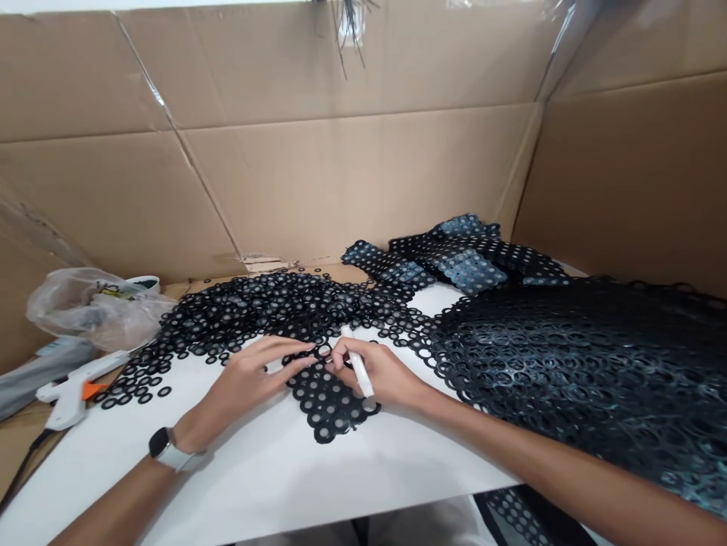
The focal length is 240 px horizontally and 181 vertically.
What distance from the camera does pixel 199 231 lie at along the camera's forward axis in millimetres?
557

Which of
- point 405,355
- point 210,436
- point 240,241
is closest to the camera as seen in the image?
point 210,436

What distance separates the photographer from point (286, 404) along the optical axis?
13.39 inches

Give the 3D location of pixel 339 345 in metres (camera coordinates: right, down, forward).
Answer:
(-0.035, 0.133, 0.337)

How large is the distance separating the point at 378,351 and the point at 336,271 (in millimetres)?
393

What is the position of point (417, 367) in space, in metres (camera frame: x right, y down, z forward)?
(0.084, 0.200, 0.405)

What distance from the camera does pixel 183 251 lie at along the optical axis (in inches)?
23.18

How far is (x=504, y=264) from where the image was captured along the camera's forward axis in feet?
1.777

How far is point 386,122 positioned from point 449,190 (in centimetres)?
25.8

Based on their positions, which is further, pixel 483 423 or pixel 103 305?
pixel 103 305

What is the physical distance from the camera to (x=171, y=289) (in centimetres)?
60.1

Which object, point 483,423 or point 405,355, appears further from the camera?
point 405,355

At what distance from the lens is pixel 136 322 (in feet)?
1.362

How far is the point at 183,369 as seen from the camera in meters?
0.396

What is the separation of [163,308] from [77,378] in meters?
0.192

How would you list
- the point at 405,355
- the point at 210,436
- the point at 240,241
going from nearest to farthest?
the point at 210,436
the point at 405,355
the point at 240,241

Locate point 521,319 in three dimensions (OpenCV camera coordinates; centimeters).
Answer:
(26.1, 10.2, 43.7)

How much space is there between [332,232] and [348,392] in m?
0.478

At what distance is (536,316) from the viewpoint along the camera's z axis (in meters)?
0.434

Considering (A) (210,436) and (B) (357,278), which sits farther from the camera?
(B) (357,278)

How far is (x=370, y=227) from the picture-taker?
65.7 centimetres

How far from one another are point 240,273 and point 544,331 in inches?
26.87

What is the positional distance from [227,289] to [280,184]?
13.18 inches
